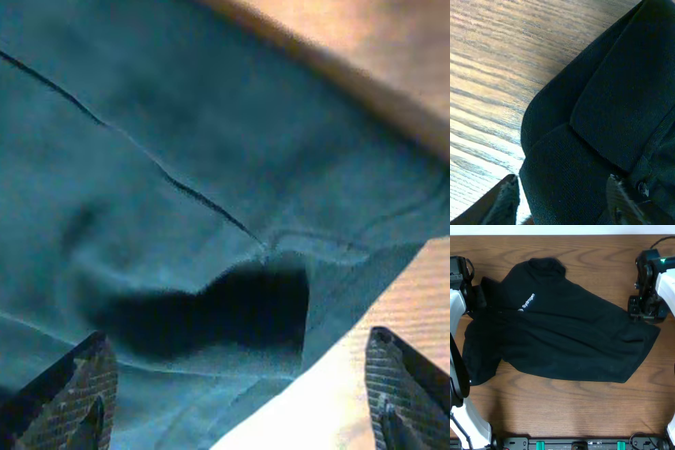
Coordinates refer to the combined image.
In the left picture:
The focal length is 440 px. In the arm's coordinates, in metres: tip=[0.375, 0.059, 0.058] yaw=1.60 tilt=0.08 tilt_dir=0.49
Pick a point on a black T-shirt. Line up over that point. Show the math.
Black T-shirt: pixel (78, 164)
Going straight down, the gripper lands at: (230, 203)
Error right in the image ≈ -0.053 m
Error up in the image ≈ 0.014 m
Image right, in the arm's axes = (cos(yaw), sin(yaw)) = (cos(1.60), sin(1.60)) = (-0.029, 1.000)
Image up, in the arm's axes = (-sin(yaw), cos(yaw)) = (-1.000, -0.029)
Move = error right × image right + error up × image up = -0.053 × (-0.029, 1.000) + 0.014 × (-1.000, -0.029) = (-0.012, -0.053) m
New position = tip + move = (0.375, 0.059) + (-0.012, -0.053) = (0.363, 0.006) m
Distance to move = √((-0.012)² + (-0.053)²) = 0.054 m
Lined up before moving (within 0.02 m)? 0.054 ≥ 0.02, so no
